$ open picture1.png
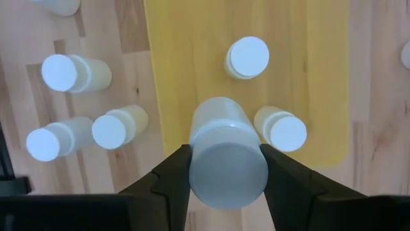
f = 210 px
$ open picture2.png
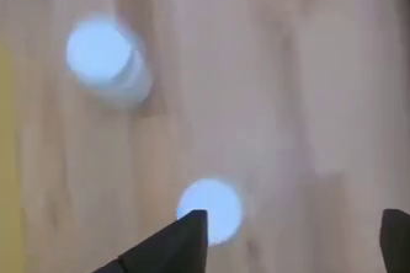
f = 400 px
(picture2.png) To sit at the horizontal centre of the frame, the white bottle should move right.
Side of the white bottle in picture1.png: right.
